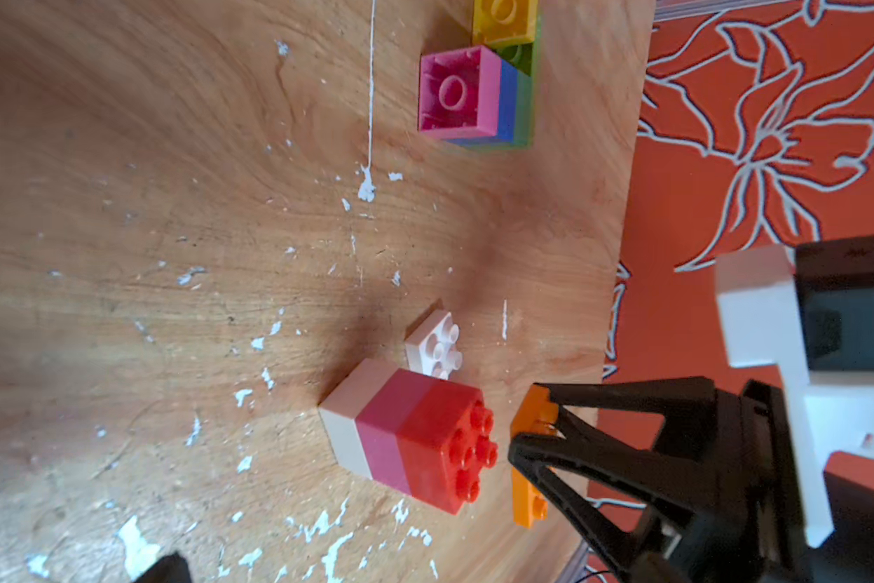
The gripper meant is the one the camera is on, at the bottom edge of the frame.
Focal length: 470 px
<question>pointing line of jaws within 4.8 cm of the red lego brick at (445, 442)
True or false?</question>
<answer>true</answer>
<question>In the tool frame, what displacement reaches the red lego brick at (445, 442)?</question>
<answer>right by 1.2 cm, down by 2.0 cm and forward by 6.0 cm</answer>
